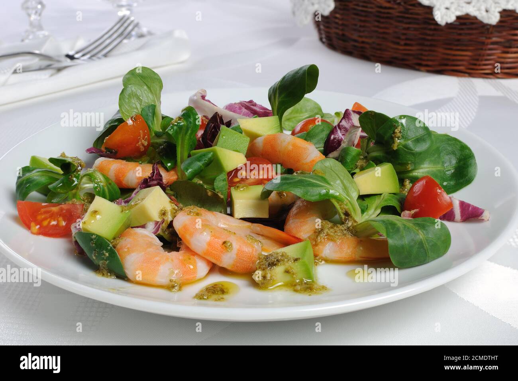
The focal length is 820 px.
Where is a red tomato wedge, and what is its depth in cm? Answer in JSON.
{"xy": [48, 217], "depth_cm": 38.7}
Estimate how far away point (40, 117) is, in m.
0.598
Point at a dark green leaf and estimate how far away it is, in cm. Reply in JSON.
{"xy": [409, 238], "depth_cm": 36.3}
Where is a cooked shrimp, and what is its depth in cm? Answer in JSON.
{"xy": [228, 238], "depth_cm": 36.7}
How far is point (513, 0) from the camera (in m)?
0.614
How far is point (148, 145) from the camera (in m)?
0.445
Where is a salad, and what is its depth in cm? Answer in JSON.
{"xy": [252, 188], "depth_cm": 41.0}
